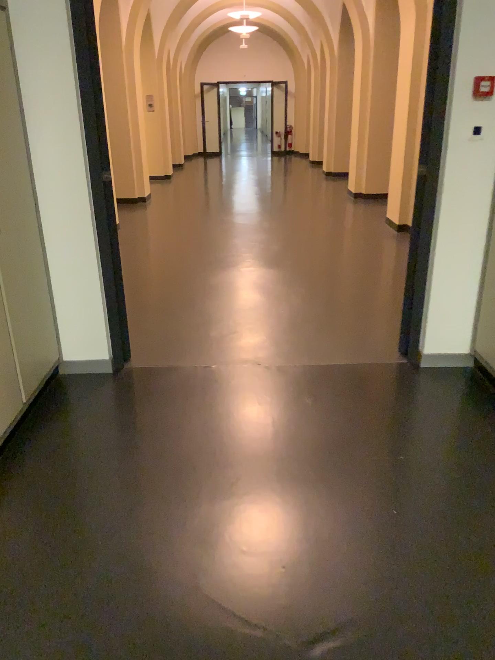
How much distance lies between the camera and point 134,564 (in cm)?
181

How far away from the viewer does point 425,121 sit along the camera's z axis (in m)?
2.79

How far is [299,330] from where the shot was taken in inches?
146

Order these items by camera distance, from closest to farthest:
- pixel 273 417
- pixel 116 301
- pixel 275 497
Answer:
pixel 275 497
pixel 273 417
pixel 116 301

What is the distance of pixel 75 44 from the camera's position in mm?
2564

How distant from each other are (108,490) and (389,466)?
3.79 ft

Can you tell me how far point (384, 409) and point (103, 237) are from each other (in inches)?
67.3

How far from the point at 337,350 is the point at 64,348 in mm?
1632

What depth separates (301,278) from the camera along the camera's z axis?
4770mm

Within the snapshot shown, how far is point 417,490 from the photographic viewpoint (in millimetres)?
2137

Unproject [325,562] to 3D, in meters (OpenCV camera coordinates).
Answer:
(0.26, 0.79, 1.81)

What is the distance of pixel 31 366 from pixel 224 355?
115cm

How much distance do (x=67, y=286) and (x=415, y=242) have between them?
1952 mm

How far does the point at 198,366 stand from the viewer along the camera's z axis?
127 inches

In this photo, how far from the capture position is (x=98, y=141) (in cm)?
274

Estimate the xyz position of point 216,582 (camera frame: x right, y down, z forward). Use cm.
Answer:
(-10, 83, 174)

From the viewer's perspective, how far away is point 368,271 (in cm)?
493

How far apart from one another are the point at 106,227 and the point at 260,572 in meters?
1.91

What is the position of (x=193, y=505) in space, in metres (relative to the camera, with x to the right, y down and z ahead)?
(-0.20, 0.70, 2.08)

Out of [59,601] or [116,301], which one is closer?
[59,601]

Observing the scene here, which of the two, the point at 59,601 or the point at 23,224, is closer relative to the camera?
the point at 59,601

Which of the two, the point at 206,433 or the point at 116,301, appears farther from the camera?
the point at 116,301

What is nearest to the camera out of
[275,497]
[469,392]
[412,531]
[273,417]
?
[412,531]
